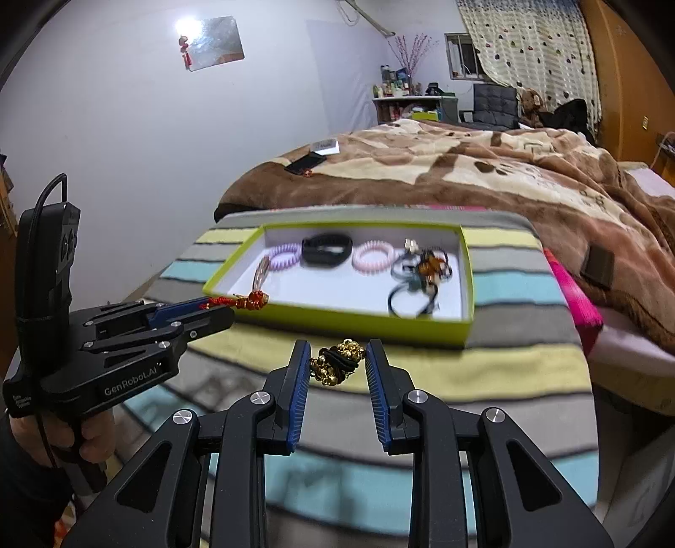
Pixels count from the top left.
Prompt: So how far away from us is the lime-green tray at (337, 316) in this picture? I need it in mm. A rough figure will do. (Use NOT_FOUND if it's out of view.)
Response: Estimated at 217mm.

